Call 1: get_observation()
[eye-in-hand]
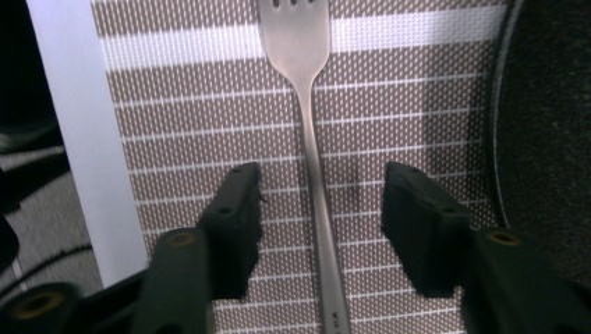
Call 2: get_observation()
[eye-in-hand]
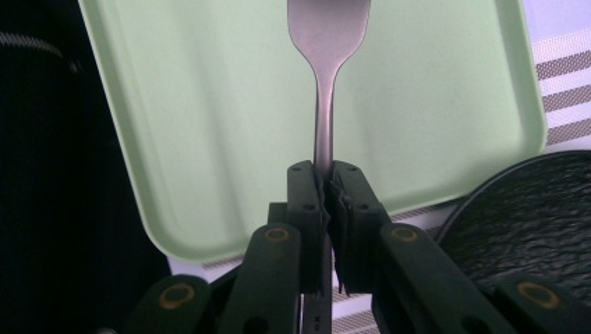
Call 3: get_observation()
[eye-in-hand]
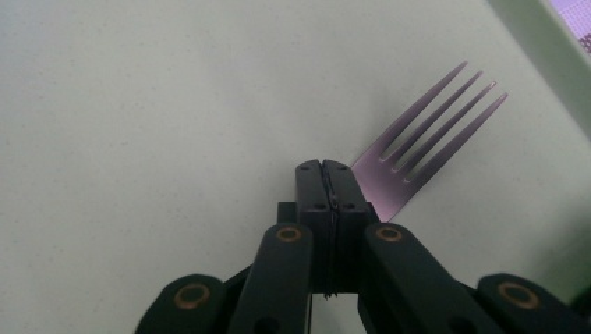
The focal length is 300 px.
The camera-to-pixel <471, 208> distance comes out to 4.6 inches.
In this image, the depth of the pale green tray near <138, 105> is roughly 4.6 inches.
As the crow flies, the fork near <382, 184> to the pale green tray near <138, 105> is 3.7 inches.
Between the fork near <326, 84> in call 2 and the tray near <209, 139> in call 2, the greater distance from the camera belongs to the tray.
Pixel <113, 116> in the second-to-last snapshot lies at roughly 7.4 inches from the camera.
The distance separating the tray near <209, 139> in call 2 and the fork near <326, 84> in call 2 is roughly 5.0 inches.
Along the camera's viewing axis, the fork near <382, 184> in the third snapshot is 3.7 inches out.
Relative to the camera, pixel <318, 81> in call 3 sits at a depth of 4.7 inches.
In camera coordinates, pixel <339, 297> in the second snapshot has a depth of 8.4 inches.
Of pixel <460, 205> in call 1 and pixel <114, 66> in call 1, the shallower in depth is pixel <460, 205> in call 1.
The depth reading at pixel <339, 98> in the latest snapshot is 4.7 inches.
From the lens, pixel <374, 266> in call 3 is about 2.6 inches away.
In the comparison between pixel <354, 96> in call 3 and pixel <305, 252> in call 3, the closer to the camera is pixel <305, 252> in call 3.
